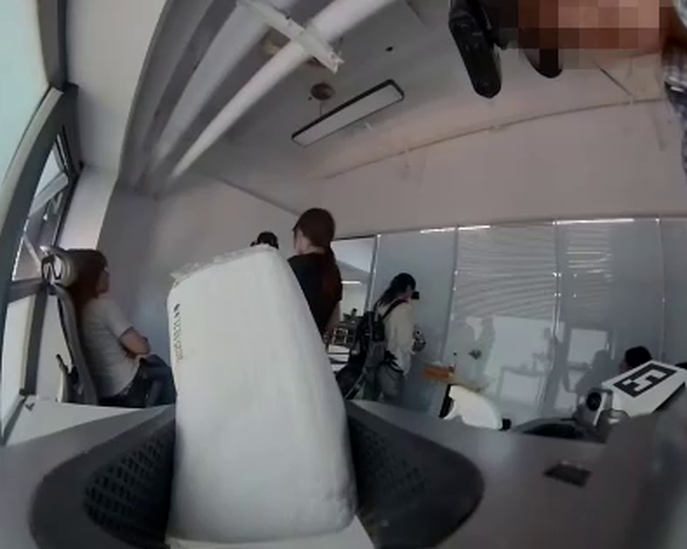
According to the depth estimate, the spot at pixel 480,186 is 3030 mm from the camera.
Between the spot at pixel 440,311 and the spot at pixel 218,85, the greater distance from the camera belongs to the spot at pixel 440,311.
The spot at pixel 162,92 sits 948 mm from the camera.
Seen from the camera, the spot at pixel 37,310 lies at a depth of 926 mm.
